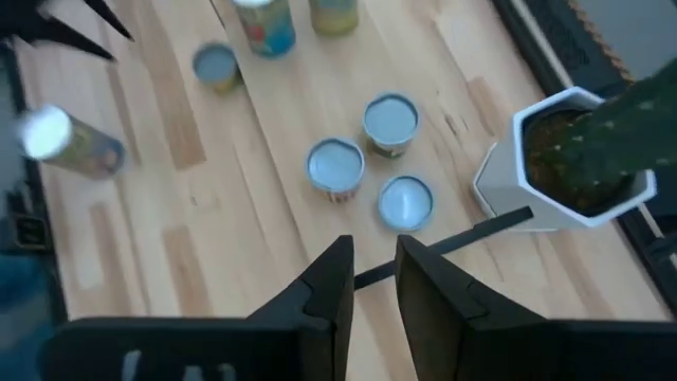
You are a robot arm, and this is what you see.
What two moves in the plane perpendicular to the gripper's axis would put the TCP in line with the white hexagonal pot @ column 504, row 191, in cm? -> Right: 16.4 cm and down: 7.3 cm
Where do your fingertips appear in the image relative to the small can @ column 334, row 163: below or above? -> Below
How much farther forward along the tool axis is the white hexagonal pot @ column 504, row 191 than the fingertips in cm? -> 25.4 cm
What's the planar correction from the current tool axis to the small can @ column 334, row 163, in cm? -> Left: 2.0 cm and down: 4.9 cm
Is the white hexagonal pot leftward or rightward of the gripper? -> Right
